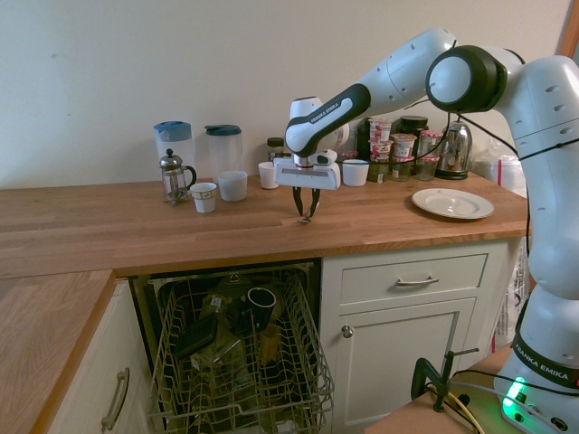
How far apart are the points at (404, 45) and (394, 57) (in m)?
0.03
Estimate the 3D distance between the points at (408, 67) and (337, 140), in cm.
27.6
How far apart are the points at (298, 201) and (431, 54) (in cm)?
56.5
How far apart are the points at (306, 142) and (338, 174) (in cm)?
21.4
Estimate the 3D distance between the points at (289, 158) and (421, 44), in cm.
49.6
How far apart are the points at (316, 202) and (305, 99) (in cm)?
29.8
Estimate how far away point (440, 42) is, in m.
0.63
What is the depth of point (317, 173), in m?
1.04
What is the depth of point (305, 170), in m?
1.05
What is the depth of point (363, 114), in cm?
76.0
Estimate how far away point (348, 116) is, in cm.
76.3
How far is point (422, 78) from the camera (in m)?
0.67
